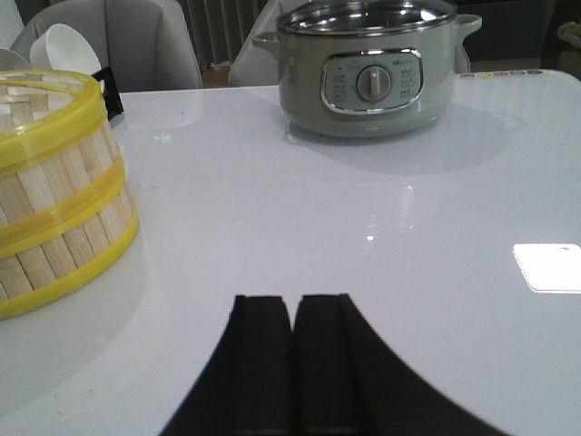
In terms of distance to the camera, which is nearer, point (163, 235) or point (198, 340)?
point (198, 340)

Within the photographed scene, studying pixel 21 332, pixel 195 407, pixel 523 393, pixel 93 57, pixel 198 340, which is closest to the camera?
pixel 195 407

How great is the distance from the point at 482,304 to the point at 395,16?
0.433 metres

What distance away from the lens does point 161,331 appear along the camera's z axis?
340 mm

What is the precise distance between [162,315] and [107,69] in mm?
538

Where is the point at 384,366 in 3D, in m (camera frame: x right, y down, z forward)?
(0.018, 0.030, 0.085)

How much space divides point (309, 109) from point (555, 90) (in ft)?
1.359

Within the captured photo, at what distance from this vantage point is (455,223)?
0.424m

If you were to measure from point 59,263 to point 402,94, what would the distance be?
410mm

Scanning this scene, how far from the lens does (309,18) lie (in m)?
0.622

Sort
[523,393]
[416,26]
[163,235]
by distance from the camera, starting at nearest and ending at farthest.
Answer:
[523,393], [163,235], [416,26]

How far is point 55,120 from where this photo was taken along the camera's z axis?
13.83 inches

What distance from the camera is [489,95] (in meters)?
0.709

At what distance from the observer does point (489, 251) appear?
38.5 centimetres

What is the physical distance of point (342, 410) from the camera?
0.079m

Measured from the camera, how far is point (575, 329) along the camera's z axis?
310mm

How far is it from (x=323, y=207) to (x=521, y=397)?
250mm

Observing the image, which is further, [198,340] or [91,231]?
[91,231]

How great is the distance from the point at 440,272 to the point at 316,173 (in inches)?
8.44

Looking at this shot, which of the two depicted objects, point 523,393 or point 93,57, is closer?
point 523,393

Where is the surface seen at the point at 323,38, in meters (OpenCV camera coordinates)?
(0.043, -0.198, 0.527)

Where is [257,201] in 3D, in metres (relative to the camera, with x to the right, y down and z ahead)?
(-0.033, -0.007, 0.493)

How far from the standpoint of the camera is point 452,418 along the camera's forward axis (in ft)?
0.227
